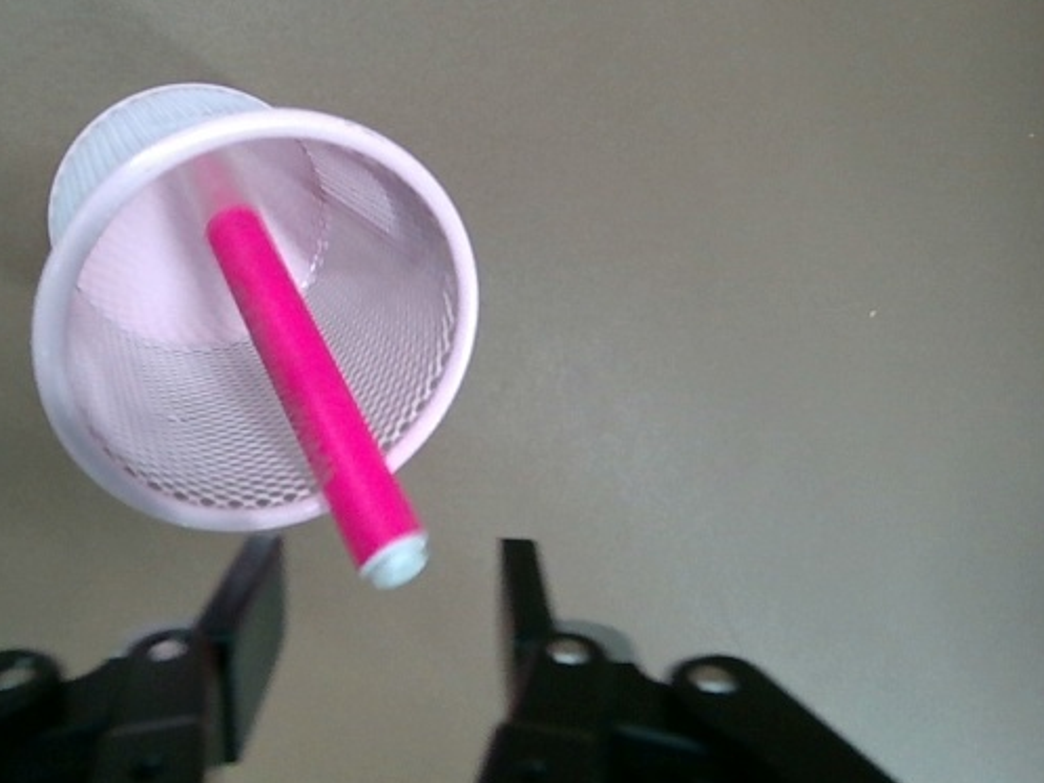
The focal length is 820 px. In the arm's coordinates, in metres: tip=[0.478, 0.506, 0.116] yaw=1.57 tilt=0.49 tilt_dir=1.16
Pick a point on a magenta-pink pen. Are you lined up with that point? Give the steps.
Magenta-pink pen: at (309, 393)
Spot straight below the gripper: (250, 373)
Offset right in the picture ≈ -0.010 m, ignoring height (the point only appears right of the landing spot because of the viewpoint)
Offset up in the picture ≈ 0.037 m, ignoring height (the point only appears below the landing spot because of the viewpoint)
Picture right, in the arm's axes = (cos(yaw), sin(yaw)) = (cos(1.57), sin(1.57)) = (0.001, 1.000)
Picture up, in the arm's axes = (-sin(yaw), cos(yaw)) = (-1.000, 0.001)
Move = offset right · picture right + offset up · picture up = -0.010 · (0.001, 1.000) + 0.037 · (-1.000, 0.001) = (-0.037, -0.010) m
Target = tip + move = (0.478, 0.506) + (-0.037, -0.010) = (0.441, 0.496) m
Length of the move = √((-0.037)² + (-0.010)²) = 0.038 m
Lined up (within 0.02 m)? 0.038 ≥ 0.02, so no
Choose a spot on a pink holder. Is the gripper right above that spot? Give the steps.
Pink holder: at (246, 309)
Spot straight below the gripper: (250, 373)
Offset right in the picture ≈ -0.015 m
Offset up in the picture ≈ 0.047 m
Picture right, in the arm's axes = (cos(yaw), sin(yaw)) = (cos(1.57), sin(1.57)) = (0.001, 1.000)
Picture up, in the arm's axes = (-sin(yaw), cos(yaw)) = (-1.000, 0.001)
Move = offset right · picture right + offset up · picture up = -0.015 · (0.001, 1.000) + 0.047 · (-1.000, 0.001) = (-0.047, -0.015) m
Target = tip + move = (0.478, 0.506) + (-0.047, -0.015) = (0.431, 0.491) m
Length of the move = √((-0.047)² + (-0.015)²) = 0.049 m
Lined up (within 0.02 m)? 0.049 ≥ 0.02, so no
